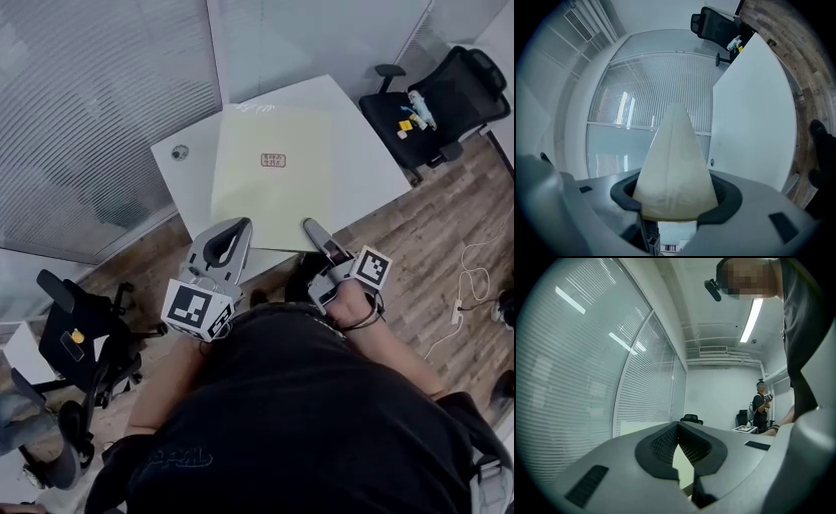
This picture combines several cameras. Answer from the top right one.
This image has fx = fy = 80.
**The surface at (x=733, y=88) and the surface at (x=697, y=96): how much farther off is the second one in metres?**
By about 0.345 m.

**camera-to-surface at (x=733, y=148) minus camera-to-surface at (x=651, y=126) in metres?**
My estimate is -0.341 m.

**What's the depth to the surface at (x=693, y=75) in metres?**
Around 0.727 m.

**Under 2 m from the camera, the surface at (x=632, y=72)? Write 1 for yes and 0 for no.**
1

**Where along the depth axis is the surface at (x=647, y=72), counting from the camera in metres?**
Estimated at 0.744 m.

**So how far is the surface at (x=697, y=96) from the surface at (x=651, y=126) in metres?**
roughly 0.544 m

